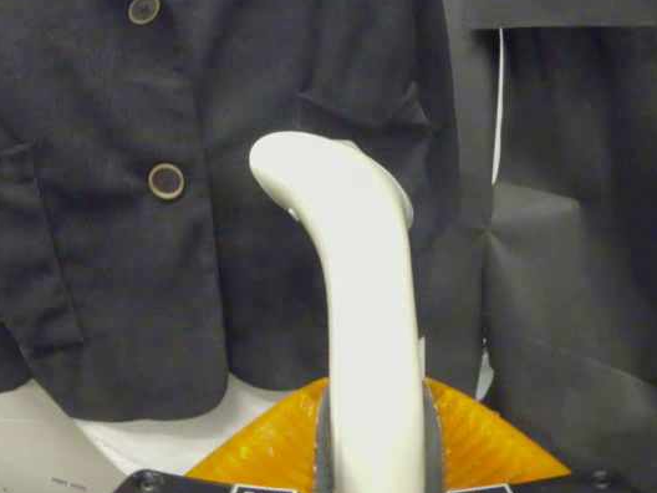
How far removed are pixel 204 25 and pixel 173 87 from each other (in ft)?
0.16

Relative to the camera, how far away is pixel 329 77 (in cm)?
23.3

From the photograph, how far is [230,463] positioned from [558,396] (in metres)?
1.07

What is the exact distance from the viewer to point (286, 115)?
23.4 centimetres

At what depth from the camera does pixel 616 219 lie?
61.3cm

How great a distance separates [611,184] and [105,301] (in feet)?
2.56

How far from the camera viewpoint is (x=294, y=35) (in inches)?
8.58

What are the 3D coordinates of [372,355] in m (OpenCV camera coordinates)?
(0.012, 0.037, 0.113)

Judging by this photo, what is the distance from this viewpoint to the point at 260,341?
28.6 cm

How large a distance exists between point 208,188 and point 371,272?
146 mm

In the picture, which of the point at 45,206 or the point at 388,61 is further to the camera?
the point at 388,61

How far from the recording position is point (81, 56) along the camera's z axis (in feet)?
0.59

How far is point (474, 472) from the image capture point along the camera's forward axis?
3.03 inches

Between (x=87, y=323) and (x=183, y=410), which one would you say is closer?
(x=87, y=323)

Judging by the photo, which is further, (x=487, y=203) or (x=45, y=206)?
(x=487, y=203)

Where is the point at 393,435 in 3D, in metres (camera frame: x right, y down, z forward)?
(0.016, 0.058, 0.095)

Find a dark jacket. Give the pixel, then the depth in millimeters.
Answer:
(172, 117), 210 millimeters

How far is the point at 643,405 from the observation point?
633 mm
